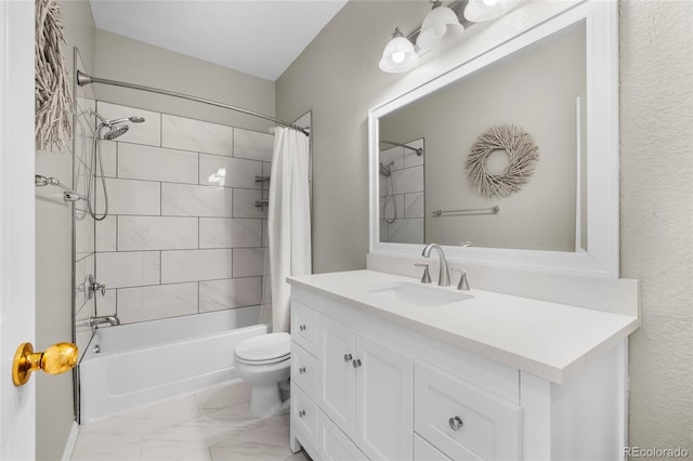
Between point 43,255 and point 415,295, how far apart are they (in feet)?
4.97

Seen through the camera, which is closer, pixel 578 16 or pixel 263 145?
pixel 578 16

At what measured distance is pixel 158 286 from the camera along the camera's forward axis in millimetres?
2525

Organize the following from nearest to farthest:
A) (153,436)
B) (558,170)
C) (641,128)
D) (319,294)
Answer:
(641,128) → (558,170) → (319,294) → (153,436)

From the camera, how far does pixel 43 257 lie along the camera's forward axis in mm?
1176

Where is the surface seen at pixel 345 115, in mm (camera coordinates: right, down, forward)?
(-4, -769, 2043)

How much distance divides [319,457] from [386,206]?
126cm

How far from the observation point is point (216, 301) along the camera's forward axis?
2.78 m

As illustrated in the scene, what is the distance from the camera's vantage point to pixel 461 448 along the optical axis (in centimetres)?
75

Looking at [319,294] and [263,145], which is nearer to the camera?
[319,294]

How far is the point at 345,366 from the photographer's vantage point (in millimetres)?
1165

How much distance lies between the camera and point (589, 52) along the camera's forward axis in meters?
0.94

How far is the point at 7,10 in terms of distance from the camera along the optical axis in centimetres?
43

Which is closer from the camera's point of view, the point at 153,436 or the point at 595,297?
the point at 595,297

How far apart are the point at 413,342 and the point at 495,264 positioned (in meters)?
0.54

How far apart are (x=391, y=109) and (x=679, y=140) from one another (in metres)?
1.16

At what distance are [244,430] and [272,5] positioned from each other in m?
2.64

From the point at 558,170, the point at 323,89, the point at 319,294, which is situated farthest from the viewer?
the point at 323,89

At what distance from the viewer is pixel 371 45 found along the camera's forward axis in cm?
182

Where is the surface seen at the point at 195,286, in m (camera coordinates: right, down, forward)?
(-1.32, 0.49, 2.68)

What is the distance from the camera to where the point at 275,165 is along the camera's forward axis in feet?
7.64

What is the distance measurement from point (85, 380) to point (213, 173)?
1.74 metres

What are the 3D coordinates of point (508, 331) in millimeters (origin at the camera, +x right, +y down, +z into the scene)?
(406, 254, 768)
